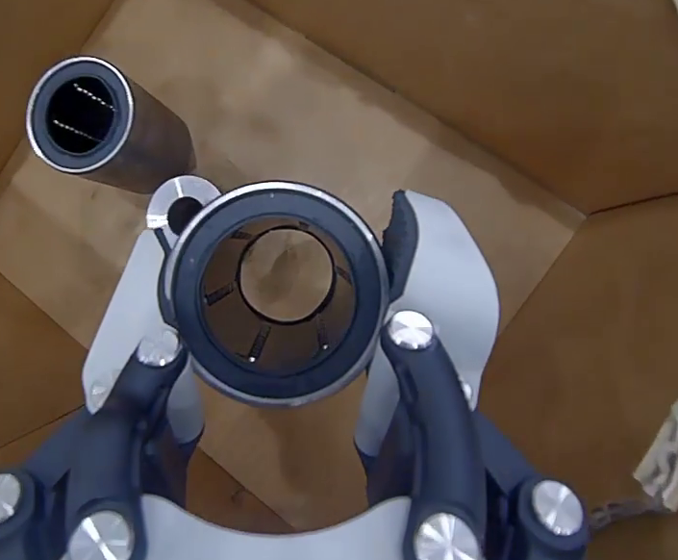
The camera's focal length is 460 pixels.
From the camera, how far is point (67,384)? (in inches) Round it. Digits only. 9
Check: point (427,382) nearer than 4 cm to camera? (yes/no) no
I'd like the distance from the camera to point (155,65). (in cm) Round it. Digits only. 25
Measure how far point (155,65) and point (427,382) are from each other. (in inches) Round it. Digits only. 10
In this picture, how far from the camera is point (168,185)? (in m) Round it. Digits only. 0.20
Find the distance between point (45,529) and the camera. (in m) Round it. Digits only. 0.07
